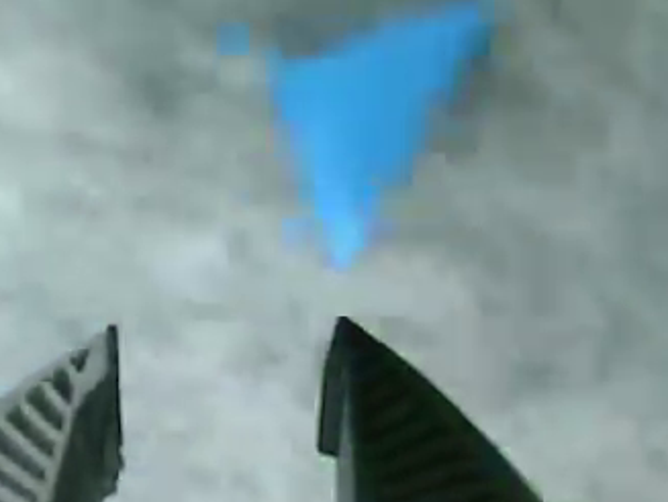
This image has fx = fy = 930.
**From where this photo was taken, how far away is the blue triangle @ (x=368, y=119)? Measure in inches.**
5.8

**Depth of the point at (x=119, y=184) from the viewer? Measure in inches.**
5.9

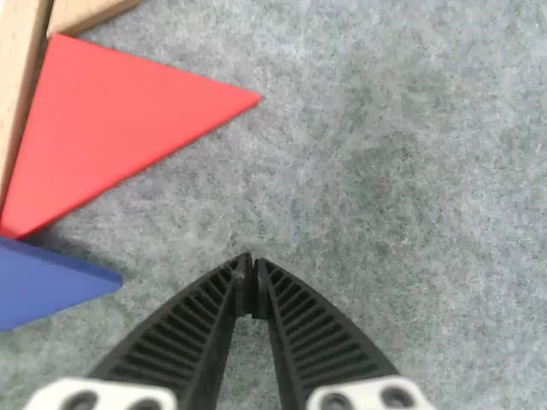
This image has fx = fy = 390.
**From where this photo was taken, how far away is the red triangle @ (x=107, y=137)? Measure in inches.**
5.3

**Depth of the point at (x=226, y=336) from the viewer? Measure in inches.**
4.2

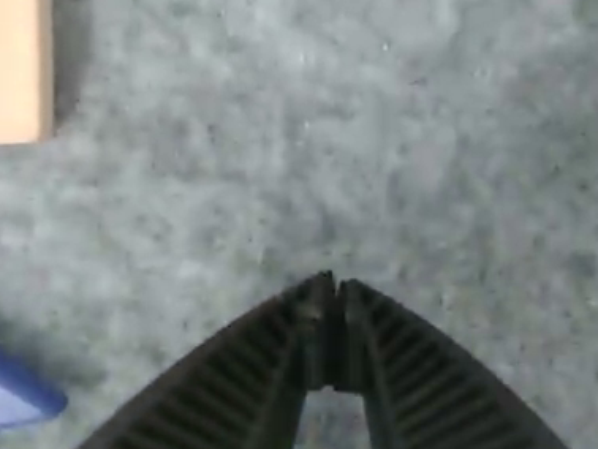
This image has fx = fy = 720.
**From where this photo was taken, how far away is the point at (x=16, y=255)? Measure in inches.**
5.2

**Depth of the point at (x=29, y=201) from the viewer? Measure in inches.**
5.2

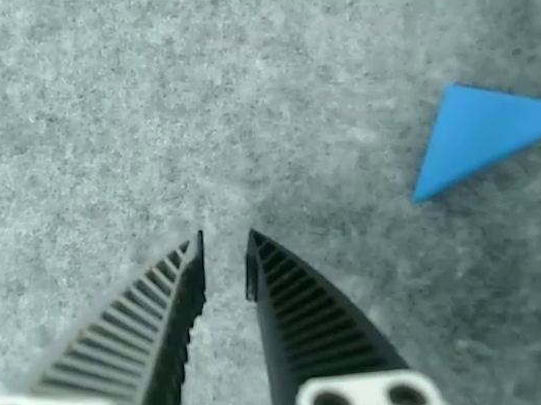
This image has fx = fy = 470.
**From where this photo was taken, how far away is the blue triangle @ (x=482, y=135)? Measure in inches.**
4.9

**Depth of the point at (x=210, y=97) from the viewer? Measure in inches.**
5.6

